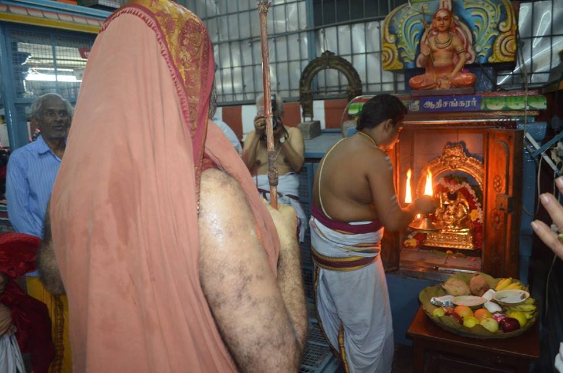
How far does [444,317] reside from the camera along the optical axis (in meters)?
3.14

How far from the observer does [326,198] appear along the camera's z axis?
344 cm

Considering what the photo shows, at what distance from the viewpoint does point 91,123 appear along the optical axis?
1098mm

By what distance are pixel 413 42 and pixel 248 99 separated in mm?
6722

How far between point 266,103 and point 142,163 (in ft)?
1.93

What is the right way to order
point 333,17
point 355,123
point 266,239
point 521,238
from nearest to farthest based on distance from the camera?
point 266,239 < point 521,238 < point 355,123 < point 333,17

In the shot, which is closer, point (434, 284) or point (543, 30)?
point (434, 284)

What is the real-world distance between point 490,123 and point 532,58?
4.24 meters

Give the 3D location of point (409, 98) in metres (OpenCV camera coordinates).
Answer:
(1.14, -0.79, 3.97)

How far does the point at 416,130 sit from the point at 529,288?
193 centimetres

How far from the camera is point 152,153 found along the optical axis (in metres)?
1.09

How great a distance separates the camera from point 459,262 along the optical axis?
14.3 feet

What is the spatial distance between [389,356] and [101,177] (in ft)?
10.2

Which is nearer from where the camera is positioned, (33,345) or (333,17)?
(33,345)

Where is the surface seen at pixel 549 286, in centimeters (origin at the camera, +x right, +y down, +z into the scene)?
(259, 97, 429)

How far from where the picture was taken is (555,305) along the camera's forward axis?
389 cm

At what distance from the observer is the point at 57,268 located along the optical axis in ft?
5.33

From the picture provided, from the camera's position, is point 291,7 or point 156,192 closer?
point 156,192

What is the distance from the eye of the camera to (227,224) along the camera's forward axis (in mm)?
1116

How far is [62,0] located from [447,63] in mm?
6194

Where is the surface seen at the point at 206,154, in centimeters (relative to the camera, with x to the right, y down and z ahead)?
(-21, -9, 125)

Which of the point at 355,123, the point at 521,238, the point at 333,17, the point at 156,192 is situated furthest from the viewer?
the point at 333,17

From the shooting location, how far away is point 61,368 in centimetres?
331
